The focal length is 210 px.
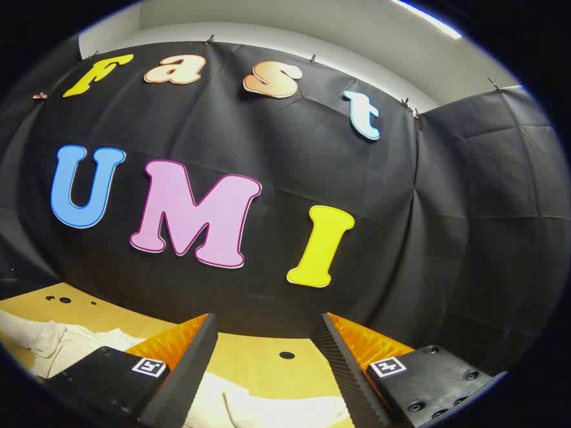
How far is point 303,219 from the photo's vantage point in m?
0.698

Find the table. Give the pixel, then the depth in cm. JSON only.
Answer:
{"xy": [250, 356], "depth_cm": 51.8}

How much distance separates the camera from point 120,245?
0.513 meters

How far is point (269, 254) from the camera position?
2.185 feet

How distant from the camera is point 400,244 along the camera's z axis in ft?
2.617

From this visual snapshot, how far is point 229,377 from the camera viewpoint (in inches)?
14.84

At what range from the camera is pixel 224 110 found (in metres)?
0.657

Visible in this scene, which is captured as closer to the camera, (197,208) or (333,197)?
(197,208)

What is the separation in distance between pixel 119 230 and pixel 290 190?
0.597 meters

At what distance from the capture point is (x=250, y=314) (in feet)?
2.164

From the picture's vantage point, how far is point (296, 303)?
0.699m

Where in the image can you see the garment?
(57,340)

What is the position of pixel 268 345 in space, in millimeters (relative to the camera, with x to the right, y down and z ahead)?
(-50, 549, 624)

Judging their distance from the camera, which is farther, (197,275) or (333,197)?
(333,197)

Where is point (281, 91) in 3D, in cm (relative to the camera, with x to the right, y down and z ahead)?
(0.1, -60.3, 75.6)

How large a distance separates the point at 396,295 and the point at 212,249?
2.448 ft

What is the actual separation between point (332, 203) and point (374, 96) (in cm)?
82.0

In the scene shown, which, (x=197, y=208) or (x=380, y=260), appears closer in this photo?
(x=197, y=208)

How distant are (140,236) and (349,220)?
0.721 meters

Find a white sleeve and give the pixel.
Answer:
(276, 414)
